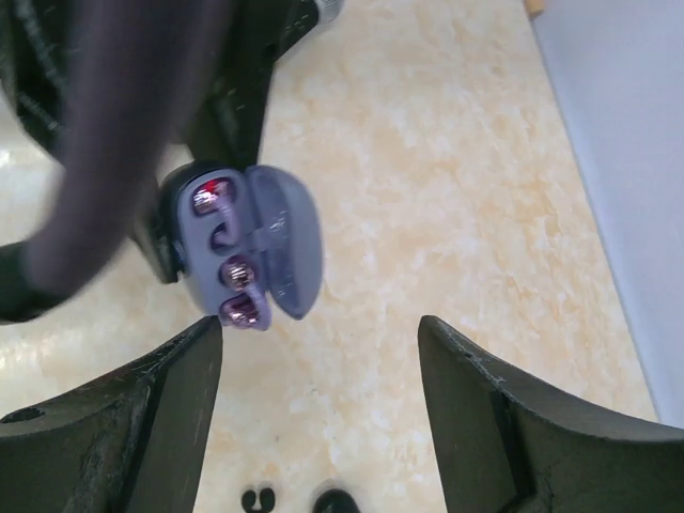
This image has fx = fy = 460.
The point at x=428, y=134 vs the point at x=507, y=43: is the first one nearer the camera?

Yes.

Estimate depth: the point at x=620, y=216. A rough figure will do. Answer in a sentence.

The point at x=620, y=216 sits about 61 cm away.

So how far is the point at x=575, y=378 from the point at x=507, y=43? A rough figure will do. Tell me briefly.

Straight line: 43 cm.

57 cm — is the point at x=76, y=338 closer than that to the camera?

Yes.

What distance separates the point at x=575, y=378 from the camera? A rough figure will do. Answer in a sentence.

It's about 55 cm away.

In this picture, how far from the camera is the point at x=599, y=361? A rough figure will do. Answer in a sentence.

I'd estimate 57 cm.

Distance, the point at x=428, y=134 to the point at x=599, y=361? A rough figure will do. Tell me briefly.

Looks like 35 cm.

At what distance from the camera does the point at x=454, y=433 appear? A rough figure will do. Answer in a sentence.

I'd estimate 11 cm.

